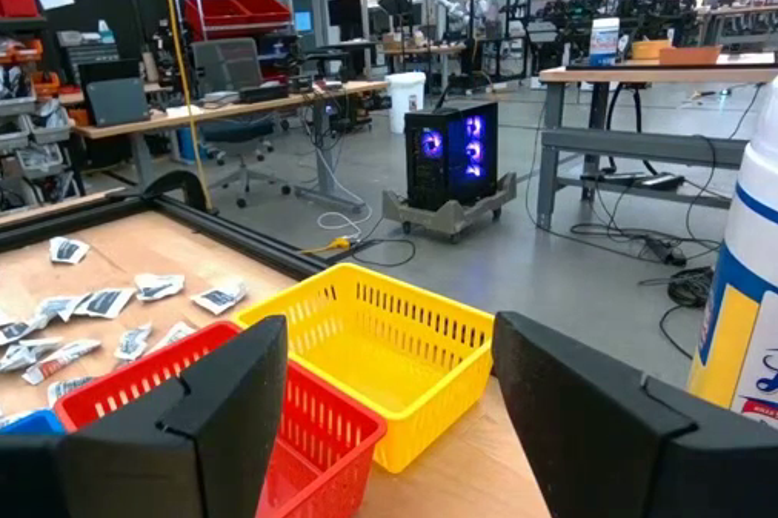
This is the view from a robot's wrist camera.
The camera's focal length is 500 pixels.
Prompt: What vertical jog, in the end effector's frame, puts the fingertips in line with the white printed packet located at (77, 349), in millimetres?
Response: Down: 168 mm.

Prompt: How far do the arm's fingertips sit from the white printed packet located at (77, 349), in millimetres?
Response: About 386 mm.

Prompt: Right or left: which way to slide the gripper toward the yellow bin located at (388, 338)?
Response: Right.

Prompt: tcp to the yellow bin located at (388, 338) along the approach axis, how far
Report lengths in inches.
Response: About 9.1 in.

